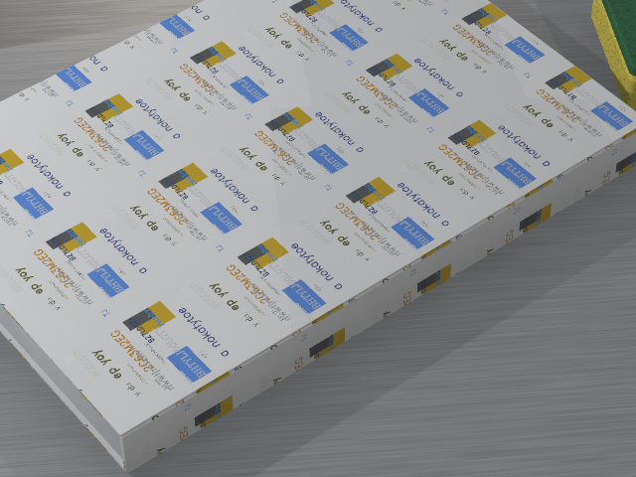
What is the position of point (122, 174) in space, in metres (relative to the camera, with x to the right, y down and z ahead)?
(-0.075, -0.025, 0.763)

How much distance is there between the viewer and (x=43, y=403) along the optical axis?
2.335ft

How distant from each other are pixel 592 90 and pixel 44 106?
219 mm

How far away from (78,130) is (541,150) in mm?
181

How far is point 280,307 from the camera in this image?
2.343 feet

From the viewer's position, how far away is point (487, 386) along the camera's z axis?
71.4cm

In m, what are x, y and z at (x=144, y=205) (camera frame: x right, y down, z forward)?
(-0.066, -0.013, 0.751)

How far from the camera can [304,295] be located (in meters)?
0.718

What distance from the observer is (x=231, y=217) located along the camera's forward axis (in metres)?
0.746

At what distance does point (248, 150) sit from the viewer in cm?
77.1

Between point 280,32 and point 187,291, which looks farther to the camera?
point 280,32

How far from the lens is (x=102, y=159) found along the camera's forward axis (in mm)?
769

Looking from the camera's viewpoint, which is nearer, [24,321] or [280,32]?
[24,321]

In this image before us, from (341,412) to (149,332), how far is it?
74 millimetres

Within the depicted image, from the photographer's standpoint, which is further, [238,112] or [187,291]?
[238,112]

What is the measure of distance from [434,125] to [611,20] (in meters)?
0.096

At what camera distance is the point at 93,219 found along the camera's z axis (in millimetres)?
746

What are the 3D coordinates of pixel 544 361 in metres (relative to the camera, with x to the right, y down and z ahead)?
(0.082, 0.045, 0.722)

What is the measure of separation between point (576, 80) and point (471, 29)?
5.2cm

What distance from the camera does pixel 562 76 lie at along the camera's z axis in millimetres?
798

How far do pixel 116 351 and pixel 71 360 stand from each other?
0.016 meters
